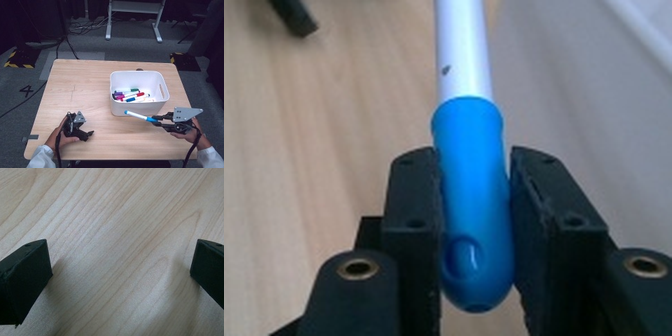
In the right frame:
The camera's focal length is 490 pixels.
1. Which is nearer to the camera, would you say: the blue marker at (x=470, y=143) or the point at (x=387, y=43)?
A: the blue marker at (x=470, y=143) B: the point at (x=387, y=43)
A: the blue marker at (x=470, y=143)
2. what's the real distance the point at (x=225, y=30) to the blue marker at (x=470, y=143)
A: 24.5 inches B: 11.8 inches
B: 11.8 inches
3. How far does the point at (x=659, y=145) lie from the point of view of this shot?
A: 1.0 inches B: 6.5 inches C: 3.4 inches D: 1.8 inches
B: 6.5 inches
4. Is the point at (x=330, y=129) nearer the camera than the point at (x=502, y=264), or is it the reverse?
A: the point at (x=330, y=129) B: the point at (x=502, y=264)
B: the point at (x=502, y=264)
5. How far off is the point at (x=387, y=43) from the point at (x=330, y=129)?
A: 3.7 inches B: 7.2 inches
A: 3.7 inches
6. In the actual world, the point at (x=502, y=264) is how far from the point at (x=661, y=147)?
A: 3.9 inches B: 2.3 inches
A: 3.9 inches
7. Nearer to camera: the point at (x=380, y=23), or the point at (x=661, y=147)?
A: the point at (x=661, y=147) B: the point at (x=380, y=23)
A: the point at (x=661, y=147)
